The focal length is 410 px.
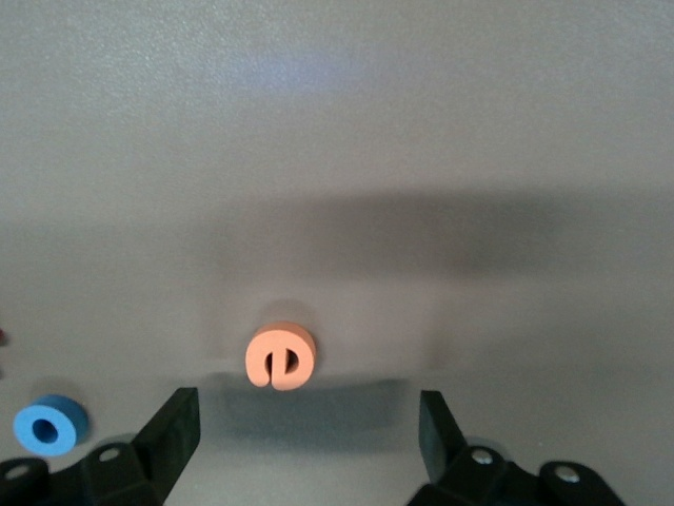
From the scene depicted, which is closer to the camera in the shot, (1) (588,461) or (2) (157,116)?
(2) (157,116)

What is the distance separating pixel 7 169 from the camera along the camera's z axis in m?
0.142

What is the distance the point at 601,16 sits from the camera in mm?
125

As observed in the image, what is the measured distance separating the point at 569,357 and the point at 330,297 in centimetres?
9.5

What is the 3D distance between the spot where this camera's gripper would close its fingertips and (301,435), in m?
0.017

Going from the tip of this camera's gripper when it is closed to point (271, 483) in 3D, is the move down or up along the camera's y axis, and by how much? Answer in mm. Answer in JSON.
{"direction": "down", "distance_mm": 39}

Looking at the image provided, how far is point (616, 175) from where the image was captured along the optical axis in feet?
0.449

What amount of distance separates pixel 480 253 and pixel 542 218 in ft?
0.079

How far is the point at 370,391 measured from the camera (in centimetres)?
16.2

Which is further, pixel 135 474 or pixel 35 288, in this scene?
pixel 35 288

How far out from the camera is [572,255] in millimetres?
145

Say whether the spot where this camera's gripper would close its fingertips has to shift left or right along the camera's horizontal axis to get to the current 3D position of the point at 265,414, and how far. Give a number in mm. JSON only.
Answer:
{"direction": "left", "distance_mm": 19}

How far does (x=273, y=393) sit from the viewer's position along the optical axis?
164 millimetres

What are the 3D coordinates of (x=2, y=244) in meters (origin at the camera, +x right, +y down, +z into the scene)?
(-0.125, -0.004, 0.150)

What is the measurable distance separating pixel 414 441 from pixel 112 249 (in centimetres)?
14.0

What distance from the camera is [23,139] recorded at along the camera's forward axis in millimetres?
140

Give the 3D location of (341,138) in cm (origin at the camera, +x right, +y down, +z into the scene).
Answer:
(0.1, -3.9, 13.7)

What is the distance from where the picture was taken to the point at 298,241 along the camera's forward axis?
147 millimetres

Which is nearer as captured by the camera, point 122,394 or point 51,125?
point 51,125

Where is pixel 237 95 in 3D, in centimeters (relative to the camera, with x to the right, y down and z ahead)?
(-3.4, -5.2, 13.4)

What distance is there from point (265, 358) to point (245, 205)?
0.057 m

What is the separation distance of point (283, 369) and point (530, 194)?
10.8cm

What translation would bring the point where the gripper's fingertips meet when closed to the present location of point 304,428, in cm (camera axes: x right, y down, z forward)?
(-0.4, 1.2, 0.4)

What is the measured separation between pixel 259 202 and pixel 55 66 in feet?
0.261

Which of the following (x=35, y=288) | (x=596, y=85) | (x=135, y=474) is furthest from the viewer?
(x=35, y=288)

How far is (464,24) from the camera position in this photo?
0.126 m

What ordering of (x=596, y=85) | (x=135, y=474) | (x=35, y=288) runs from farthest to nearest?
(x=35, y=288)
(x=596, y=85)
(x=135, y=474)
